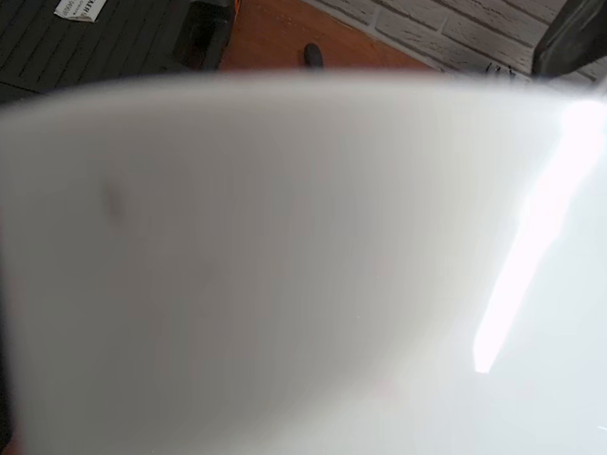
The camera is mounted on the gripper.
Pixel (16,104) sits 469 mm from the camera.
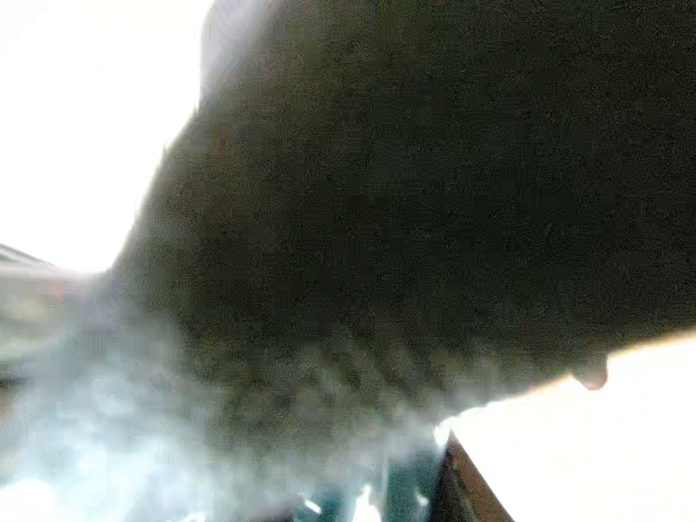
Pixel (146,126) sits 428 mm from the camera.
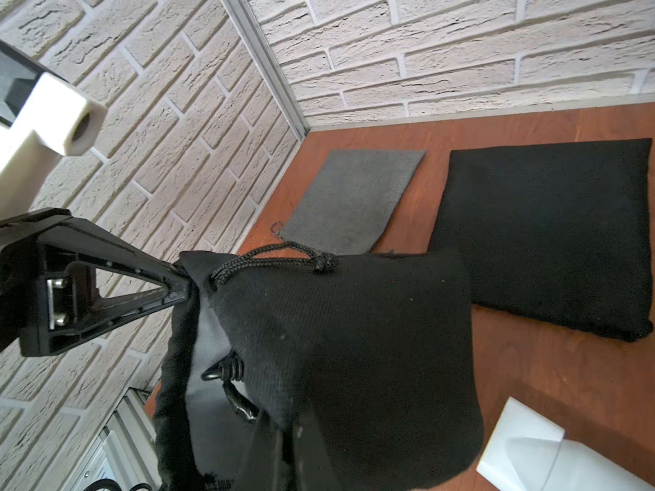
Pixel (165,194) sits 538 mm from the camera.
